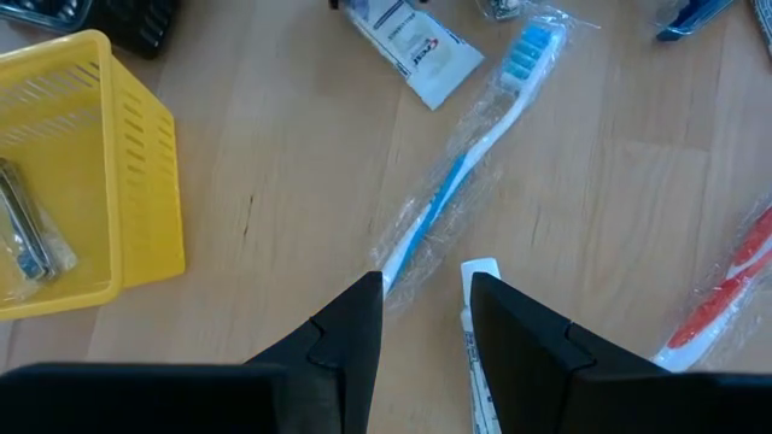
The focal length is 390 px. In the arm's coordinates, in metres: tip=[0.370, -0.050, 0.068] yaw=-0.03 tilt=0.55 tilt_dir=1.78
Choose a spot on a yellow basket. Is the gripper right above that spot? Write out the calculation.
Yellow basket: pixel (87, 125)
Spot straight below the gripper: (435, 290)
Offset right in the image ≈ -0.184 m
Offset up in the image ≈ 0.088 m
Image right, in the arm's axes = (cos(yaw), sin(yaw)) = (cos(-0.03), sin(-0.03)) = (1.000, -0.030)
Image up, in the arm's axes = (-sin(yaw), cos(yaw)) = (0.030, 1.000)
Move = offset right × image right + offset up × image up = -0.184 × (1.000, -0.030) + 0.088 × (0.030, 1.000) = (-0.181, 0.094) m
Target = tip + move = (0.370, -0.050) + (-0.181, 0.094) = (0.189, 0.044) m
Length of the move = √((-0.181)² + 0.094²) = 0.204 m
Lined up (within 0.02 m)? 0.204 ≥ 0.02, so no
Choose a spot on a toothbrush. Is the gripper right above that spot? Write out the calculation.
Toothbrush: pixel (534, 53)
Spot straight below the gripper: (435, 290)
Offset right in the image ≈ 0.051 m
Offset up in the image ≈ 0.111 m
Image right, in the arm's axes = (cos(yaw), sin(yaw)) = (cos(-0.03), sin(-0.03)) = (1.000, -0.030)
Image up, in the arm's axes = (-sin(yaw), cos(yaw)) = (0.030, 1.000)
Move = offset right × image right + offset up × image up = 0.051 × (1.000, -0.030) + 0.111 × (0.030, 1.000) = (0.054, 0.109) m
Target = tip + move = (0.370, -0.050) + (0.054, 0.109) = (0.424, 0.059) m
Length of the move = √(0.054² + 0.109²) = 0.122 m
Lined up (within 0.02 m)? 0.122 ≥ 0.02, so no
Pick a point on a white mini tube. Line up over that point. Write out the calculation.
White mini tube: pixel (430, 54)
Spot straight below the gripper: (435, 290)
Offset right in the image ≈ 0.001 m
Offset up in the image ≈ 0.114 m
Image right, in the arm's axes = (cos(yaw), sin(yaw)) = (cos(-0.03), sin(-0.03)) = (1.000, -0.030)
Image up, in the arm's axes = (-sin(yaw), cos(yaw)) = (0.030, 1.000)
Move = offset right × image right + offset up × image up = 0.001 × (1.000, -0.030) + 0.114 × (0.030, 1.000) = (0.004, 0.114) m
Target = tip + move = (0.370, -0.050) + (0.004, 0.114) = (0.374, 0.064) m
Length of the move = √(0.004² + 0.114²) = 0.114 m
Lined up before moving (within 0.02 m)? 0.114 ≥ 0.02, so no
